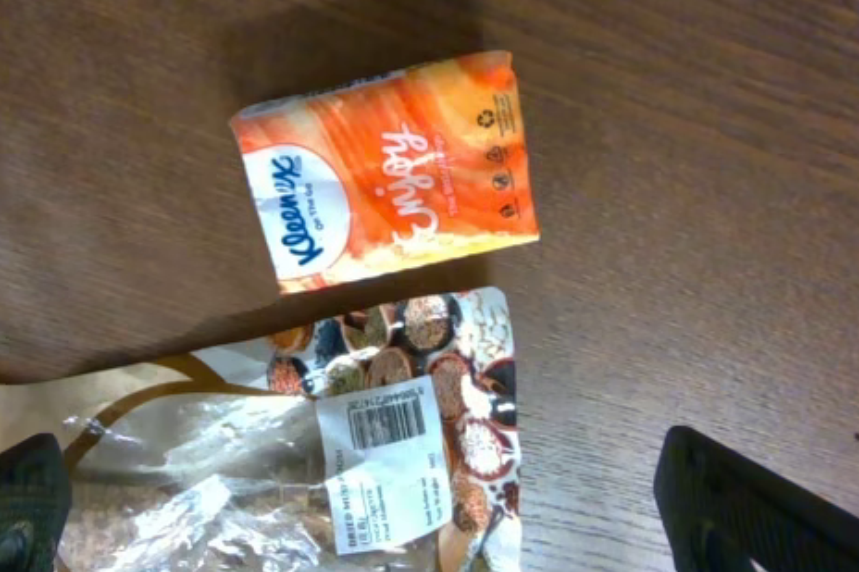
[request] In 3D, how far are the fingertips from the small orange packet?
A. 5.3 inches B. 3.3 inches
[reply] B
